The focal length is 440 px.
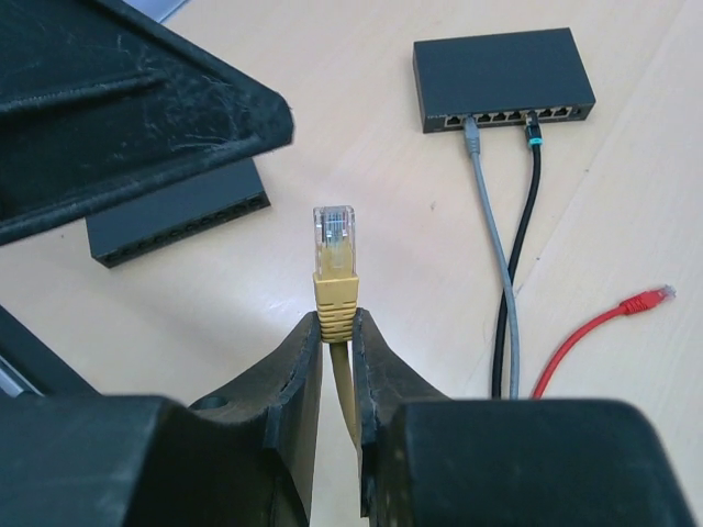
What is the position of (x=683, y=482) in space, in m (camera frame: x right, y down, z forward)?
(0.222, 0.145, 0.289)

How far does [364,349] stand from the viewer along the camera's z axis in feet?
0.347

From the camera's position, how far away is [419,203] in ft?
1.286

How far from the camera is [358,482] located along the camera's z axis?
304 mm

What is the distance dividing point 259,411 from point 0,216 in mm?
74

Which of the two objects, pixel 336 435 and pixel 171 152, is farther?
pixel 336 435

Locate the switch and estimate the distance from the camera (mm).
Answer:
[503,79], 410 mm

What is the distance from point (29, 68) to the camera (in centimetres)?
9.0

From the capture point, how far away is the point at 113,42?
3.79 inches

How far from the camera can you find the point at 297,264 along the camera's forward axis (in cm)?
37.7

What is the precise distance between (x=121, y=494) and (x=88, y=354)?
15.31 inches

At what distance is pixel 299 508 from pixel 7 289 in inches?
16.74

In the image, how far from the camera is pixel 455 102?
1.326ft

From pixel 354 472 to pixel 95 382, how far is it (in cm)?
22.0

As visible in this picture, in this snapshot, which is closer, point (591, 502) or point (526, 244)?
point (591, 502)

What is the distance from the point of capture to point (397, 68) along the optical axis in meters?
0.461

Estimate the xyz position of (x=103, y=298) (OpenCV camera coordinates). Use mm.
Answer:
(-219, 27, 378)

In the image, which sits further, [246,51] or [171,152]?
[246,51]
